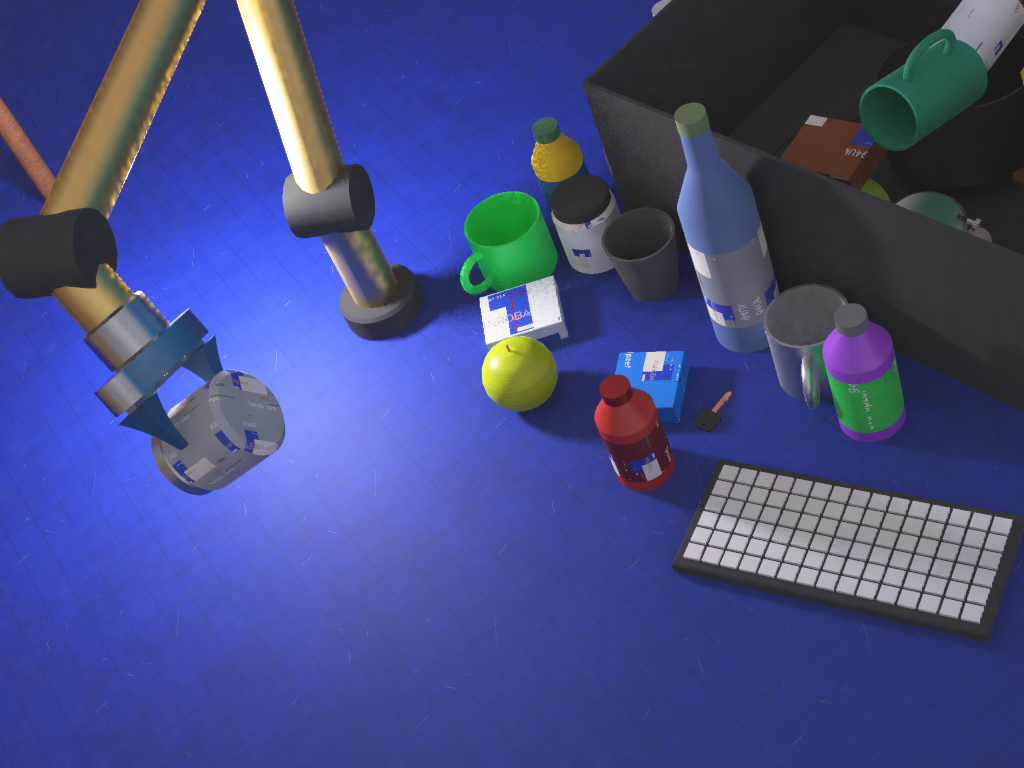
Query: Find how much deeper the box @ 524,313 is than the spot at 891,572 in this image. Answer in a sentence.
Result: Subtracting the depth of the spot at 891,572 from that of the box @ 524,313 gives 0.34m.
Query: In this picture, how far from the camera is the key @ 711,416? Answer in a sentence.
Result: From where the picture was taken, the key @ 711,416 is about 1.69m away.
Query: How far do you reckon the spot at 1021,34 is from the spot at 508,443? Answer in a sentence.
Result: A straight line from the spot at 1021,34 to the spot at 508,443 would be 0.72m long.
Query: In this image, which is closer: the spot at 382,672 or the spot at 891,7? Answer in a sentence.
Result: In this photo, of the spot at 382,672 and the spot at 891,7, the one closer to the camera is the spot at 382,672.
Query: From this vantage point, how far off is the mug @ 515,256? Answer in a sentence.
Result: The mug @ 515,256 is at a depth of 1.85m.
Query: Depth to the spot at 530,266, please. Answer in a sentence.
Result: The spot at 530,266 is at a depth of 1.87m.
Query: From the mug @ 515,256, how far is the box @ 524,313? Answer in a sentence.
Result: The box @ 524,313 lies at a distance from the mug @ 515,256 of about 0.07m.
